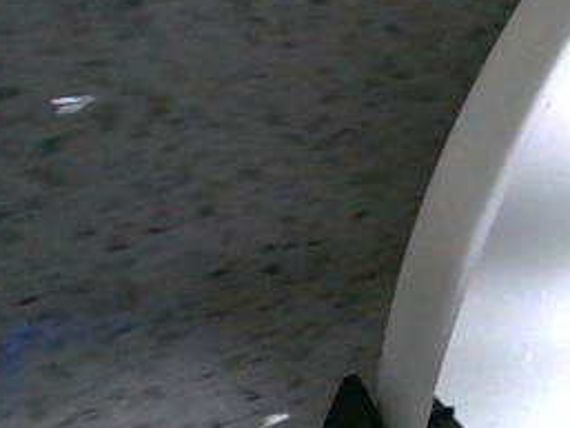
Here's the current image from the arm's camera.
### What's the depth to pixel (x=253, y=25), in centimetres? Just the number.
11.7

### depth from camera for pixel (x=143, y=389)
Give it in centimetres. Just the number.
12.4

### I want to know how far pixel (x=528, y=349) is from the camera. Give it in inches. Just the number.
4.6

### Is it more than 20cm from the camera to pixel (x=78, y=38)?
no

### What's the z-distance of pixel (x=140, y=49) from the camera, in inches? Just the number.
4.4

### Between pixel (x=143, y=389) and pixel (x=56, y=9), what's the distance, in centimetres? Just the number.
5.3

